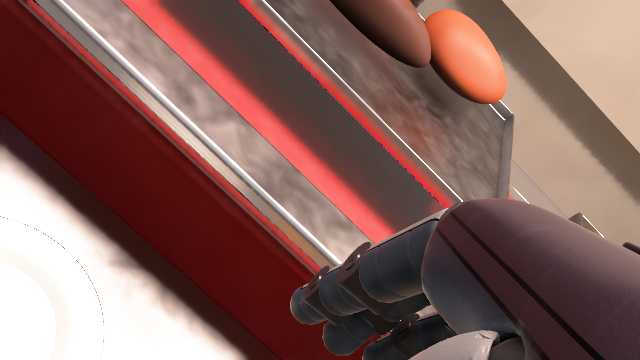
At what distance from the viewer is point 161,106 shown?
744 mm

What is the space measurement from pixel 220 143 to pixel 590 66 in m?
2.778

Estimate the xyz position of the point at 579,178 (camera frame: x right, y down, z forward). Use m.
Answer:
(1.627, -0.009, 3.817)

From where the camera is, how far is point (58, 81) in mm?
836

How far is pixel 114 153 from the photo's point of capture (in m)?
0.872

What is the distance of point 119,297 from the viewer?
0.778m

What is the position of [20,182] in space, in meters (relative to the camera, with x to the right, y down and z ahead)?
(-0.381, 0.003, 0.775)

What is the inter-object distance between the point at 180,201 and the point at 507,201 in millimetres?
805

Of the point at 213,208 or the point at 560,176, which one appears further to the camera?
the point at 560,176

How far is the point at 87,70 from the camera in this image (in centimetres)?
82.1

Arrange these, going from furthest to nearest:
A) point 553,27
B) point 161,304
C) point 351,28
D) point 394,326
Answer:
1. point 553,27
2. point 351,28
3. point 161,304
4. point 394,326

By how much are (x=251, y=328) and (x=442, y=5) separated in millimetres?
2963

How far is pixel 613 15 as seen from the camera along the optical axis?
9.542 ft

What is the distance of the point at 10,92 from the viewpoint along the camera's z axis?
0.872m

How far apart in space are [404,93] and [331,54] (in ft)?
0.639

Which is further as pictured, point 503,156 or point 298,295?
point 503,156

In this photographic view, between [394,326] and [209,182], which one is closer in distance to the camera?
[394,326]

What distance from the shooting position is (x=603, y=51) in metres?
3.003

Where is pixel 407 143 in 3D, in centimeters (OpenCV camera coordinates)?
(15.6, -6.5, 108.5)

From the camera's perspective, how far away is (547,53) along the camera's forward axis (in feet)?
11.464

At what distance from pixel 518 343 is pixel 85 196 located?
32.52 inches

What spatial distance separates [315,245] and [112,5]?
400 mm

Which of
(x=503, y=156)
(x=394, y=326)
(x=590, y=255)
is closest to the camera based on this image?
(x=590, y=255)
